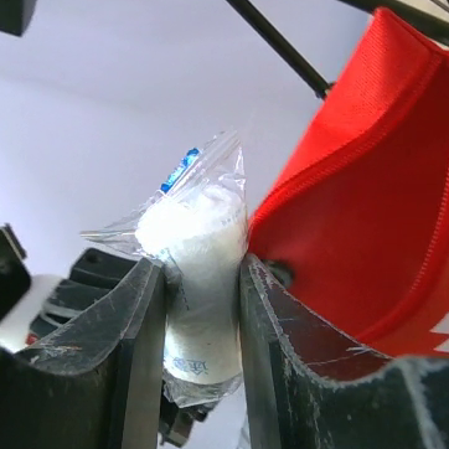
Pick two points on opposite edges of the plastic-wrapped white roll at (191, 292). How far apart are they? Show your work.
Actual size ≈ 5.7 cm
Endpoints: (191, 190), (191, 381)
Apparent size = 381 − 190 = 191 px
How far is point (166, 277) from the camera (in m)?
0.13
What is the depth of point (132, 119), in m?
0.69
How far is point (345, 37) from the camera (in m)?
0.76
